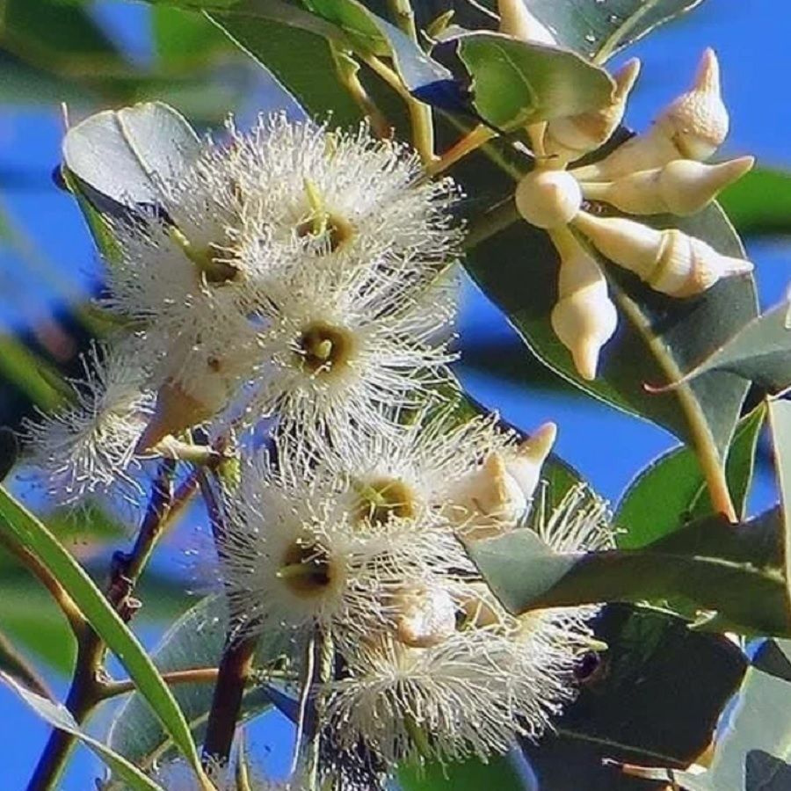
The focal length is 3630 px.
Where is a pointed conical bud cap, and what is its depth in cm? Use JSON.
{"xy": [698, 113], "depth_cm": 42.9}
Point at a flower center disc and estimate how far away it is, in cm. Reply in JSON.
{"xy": [386, 501], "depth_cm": 44.2}
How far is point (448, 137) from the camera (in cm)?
45.9
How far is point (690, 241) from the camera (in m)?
0.433
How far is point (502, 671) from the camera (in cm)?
44.1
